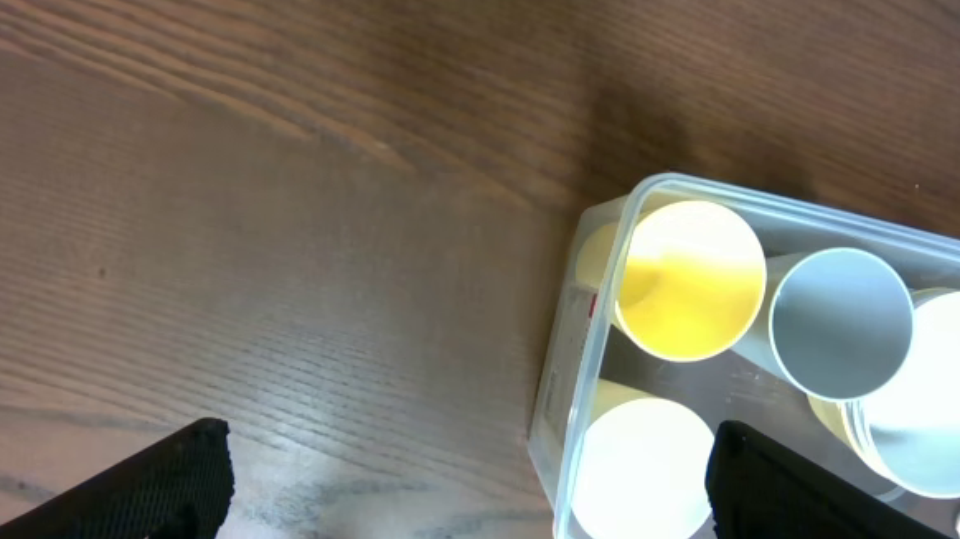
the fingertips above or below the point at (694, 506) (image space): above
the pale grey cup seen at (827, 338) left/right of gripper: right
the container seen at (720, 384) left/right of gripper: right
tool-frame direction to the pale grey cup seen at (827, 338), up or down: down
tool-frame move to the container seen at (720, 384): right by 169 mm, down by 157 mm, forward by 209 mm
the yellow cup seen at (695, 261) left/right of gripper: right
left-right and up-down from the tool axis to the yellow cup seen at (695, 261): right by 127 mm, down by 58 mm
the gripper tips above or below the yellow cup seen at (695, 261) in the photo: below
